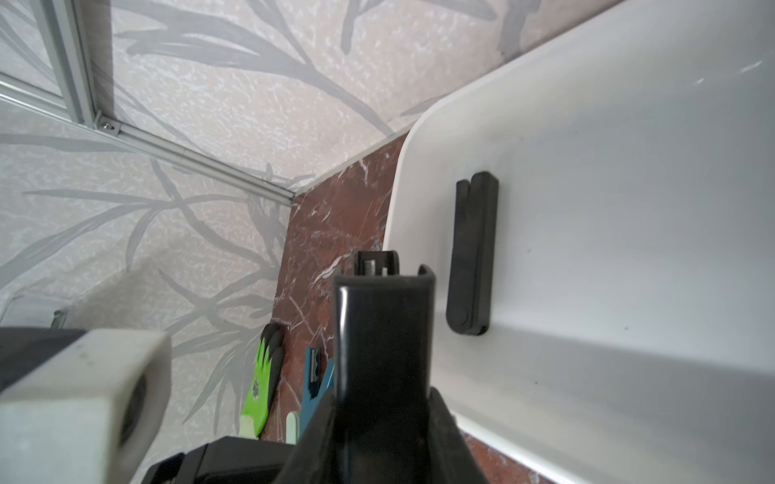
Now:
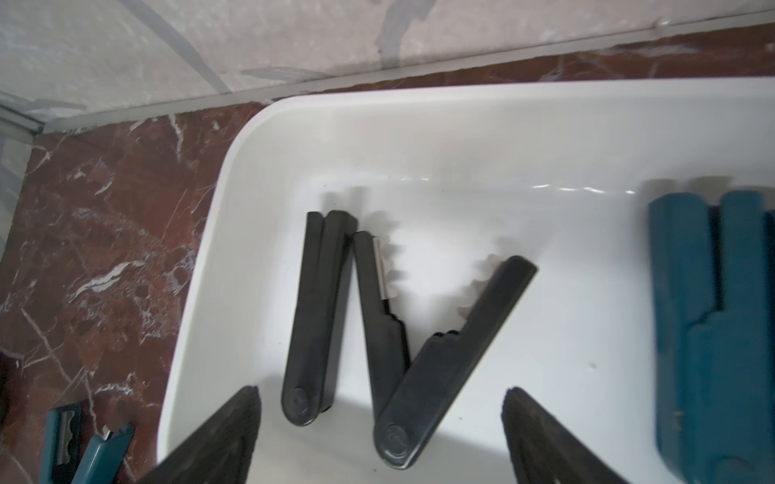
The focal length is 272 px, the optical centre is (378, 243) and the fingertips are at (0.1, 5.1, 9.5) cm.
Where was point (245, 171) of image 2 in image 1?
[412, 163]
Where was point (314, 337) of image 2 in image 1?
[467, 255]
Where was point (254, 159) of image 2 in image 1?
[418, 152]
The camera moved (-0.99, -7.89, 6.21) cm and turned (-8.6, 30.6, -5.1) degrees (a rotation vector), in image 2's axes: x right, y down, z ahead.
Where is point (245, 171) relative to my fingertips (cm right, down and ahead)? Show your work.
In image 1: (412, 163)
Lens distortion: small
Corrected for the turn = (412, 163) rotated by (8.6, -30.6, 5.1) degrees = (268, 104)
Parallax in y = 104 - 171 = -67 px
Pixels from centre = 104 - 243 = -139 px
Depth = (focal length * move down - pixels from centre * move ahead) / parallax = (272 * (-7.89) - (-139) * 6.21) / (-67) = (-2146.08 - (-863.19)) / (-67) = -1282.89 / (-67) = 19.1 cm
Right of the camera ~ -9.3 cm
Down from the camera ~ -4.8 cm
Offset = (right, down, depth) - fingertips = (-9.3, -4.8, 19.1) - (0.1, 5.1, 9.5) = (-9.4, -9.9, 9.6) cm
Between the fingers? no
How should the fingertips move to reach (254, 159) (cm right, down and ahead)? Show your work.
In image 1: (418, 152)
Lens distortion: small
Corrected for the turn = (418, 152) rotated by (8.6, -30.6, 5.1) degrees = (276, 93)
Parallax in y = 93 - 159 = -66 px
Pixels from centre = 93 - 243 = -150 px
Depth = (focal length * move down - pixels from centre * move ahead) / parallax = (272 * (-7.89) - (-150) * 6.21) / (-66) = (-2146.08 - (-931.5)) / (-66) = -1214.58 / (-66) = 18.4 cm
Right of the camera ~ -8.4 cm
Down from the camera ~ -5.4 cm
Offset = (right, down, depth) - fingertips = (-8.4, -5.4, 18.4) - (0.1, 5.1, 9.5) = (-8.5, -10.5, 8.9) cm
Between the fingers? no
